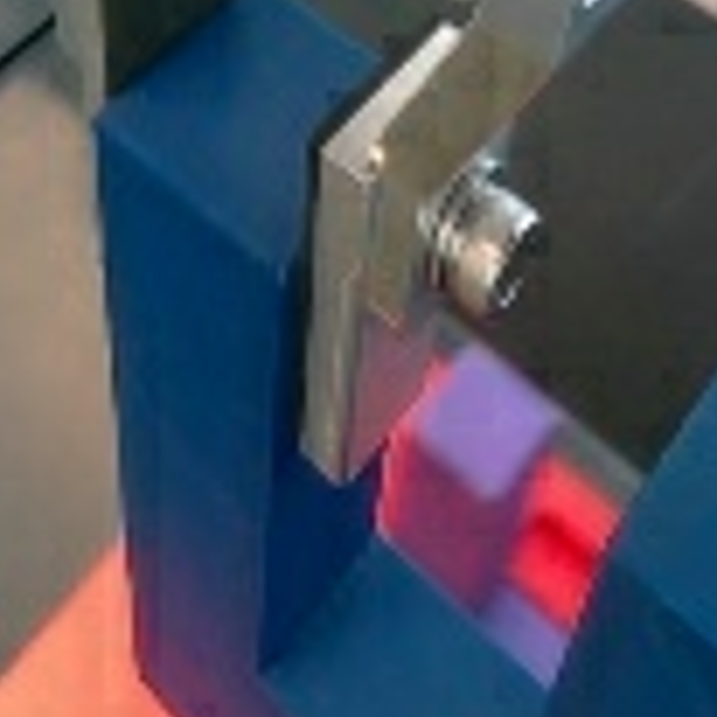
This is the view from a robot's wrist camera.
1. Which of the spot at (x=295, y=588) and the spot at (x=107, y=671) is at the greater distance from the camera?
spot at (x=107, y=671)
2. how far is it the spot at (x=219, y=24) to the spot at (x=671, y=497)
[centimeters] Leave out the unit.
7.3
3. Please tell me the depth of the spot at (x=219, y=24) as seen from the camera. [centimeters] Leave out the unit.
14.5
